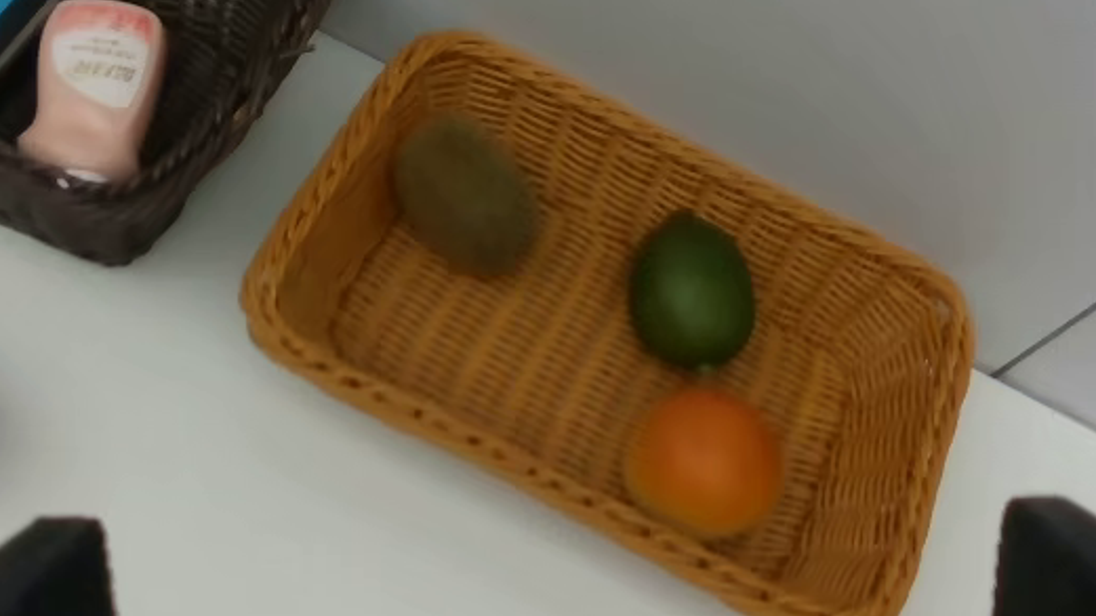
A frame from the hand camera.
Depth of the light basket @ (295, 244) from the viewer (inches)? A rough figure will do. 21 inches
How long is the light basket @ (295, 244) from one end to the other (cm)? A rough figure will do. 30 centimetres
